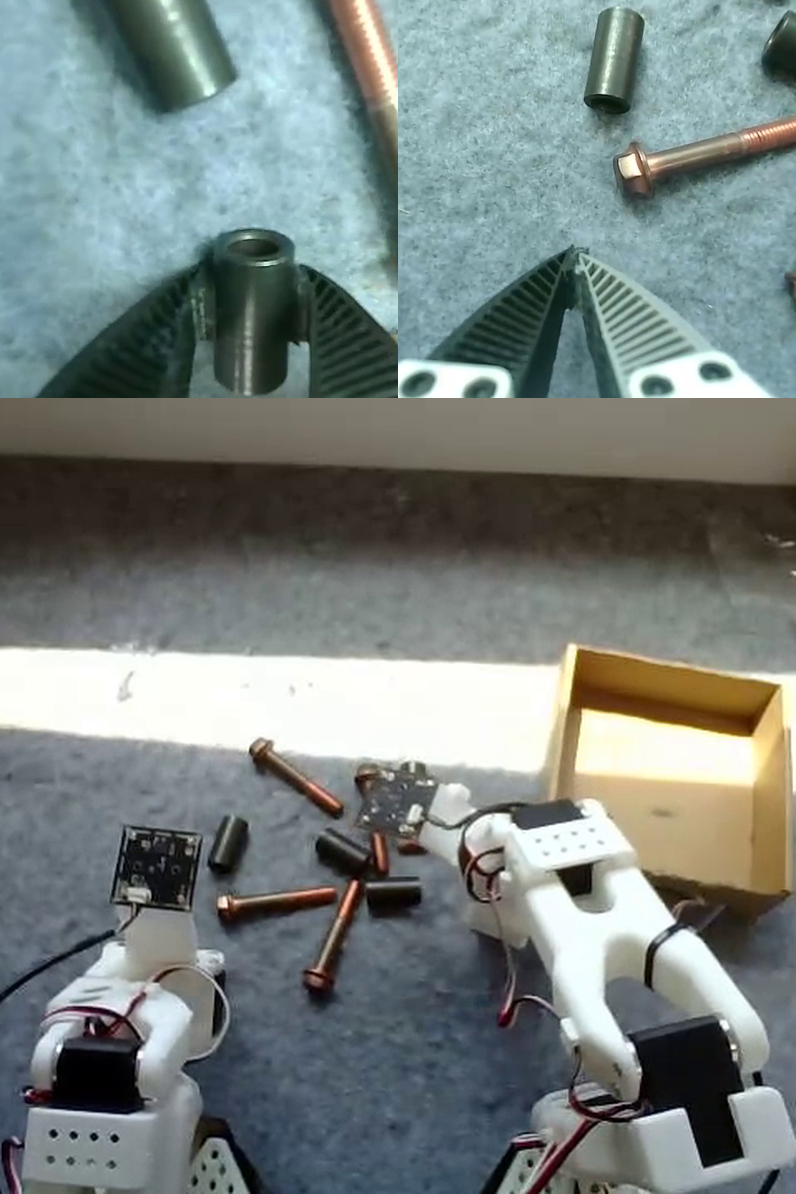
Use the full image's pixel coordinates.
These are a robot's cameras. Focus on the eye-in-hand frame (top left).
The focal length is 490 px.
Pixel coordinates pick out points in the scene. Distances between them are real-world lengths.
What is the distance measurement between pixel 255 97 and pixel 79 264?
2.21 inches

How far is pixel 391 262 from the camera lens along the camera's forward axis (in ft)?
0.37

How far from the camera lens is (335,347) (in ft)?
0.30

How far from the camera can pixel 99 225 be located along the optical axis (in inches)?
4.49

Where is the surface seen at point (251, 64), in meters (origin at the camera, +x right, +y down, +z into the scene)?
(0.010, -0.027, 0.097)

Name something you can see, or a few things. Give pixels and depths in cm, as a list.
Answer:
- dark sleeve [253,308]: 10.2 cm

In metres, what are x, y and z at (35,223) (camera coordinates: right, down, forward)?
(-0.036, 0.005, 0.115)

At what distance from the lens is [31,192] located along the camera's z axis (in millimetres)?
112

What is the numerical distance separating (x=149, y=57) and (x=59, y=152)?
0.112ft

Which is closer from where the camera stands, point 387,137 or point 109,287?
point 387,137

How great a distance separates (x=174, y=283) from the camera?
0.11 meters

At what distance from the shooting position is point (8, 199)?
11.3cm

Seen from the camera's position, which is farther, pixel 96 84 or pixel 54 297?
pixel 54 297

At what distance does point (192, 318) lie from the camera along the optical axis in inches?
4.16

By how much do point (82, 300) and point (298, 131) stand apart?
0.07 meters

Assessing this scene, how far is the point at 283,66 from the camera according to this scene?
0.316 ft

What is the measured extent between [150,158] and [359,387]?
60 millimetres
